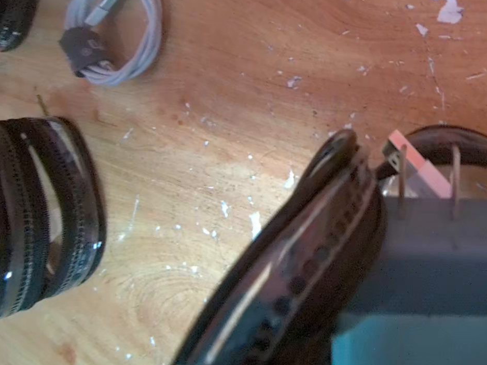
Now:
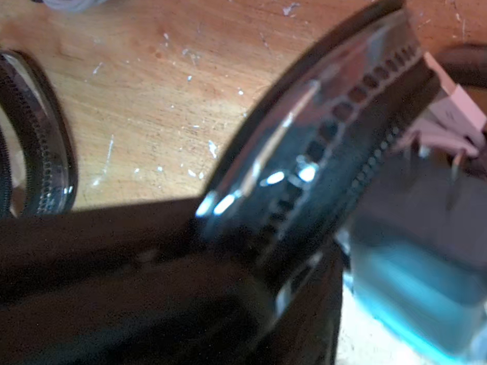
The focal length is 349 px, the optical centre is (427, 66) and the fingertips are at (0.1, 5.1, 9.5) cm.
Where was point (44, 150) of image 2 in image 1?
[79, 209]
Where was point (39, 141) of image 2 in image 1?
[75, 202]
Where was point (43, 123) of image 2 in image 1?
[79, 184]
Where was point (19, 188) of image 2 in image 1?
[55, 243]
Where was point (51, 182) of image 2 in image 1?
[83, 239]
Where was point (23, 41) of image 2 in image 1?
[67, 109]
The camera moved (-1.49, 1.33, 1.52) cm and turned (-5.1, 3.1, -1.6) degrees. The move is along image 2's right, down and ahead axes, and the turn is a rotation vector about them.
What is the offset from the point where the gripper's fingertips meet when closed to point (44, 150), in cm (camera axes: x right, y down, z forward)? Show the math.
In image 1: (79, 209)
Lens distortion: small, but non-square pixels can throw off triangulation
Depth by eye: about 18.1 cm
Right of the camera: about -19.9 cm
Down from the camera: about 4.1 cm
From the fingertips = (right, down, depth) - fingertips = (-19.9, 4.1, 18.1) - (0.1, 5.1, 9.5) = (-20.0, -1.0, 8.6) cm
Would closing now pinch that exact spot? no
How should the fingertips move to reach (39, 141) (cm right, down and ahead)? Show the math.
In image 1: (75, 202)
Lens distortion: small, but non-square pixels can throw off triangulation
Depth by eye: about 18.1 cm
Right of the camera: about -20.2 cm
Down from the camera: about 3.7 cm
From the fingertips = (right, down, depth) - fingertips = (-20.2, 3.7, 18.1) - (0.1, 5.1, 9.5) = (-20.3, -1.4, 8.6) cm
Would closing now pinch that exact spot? no
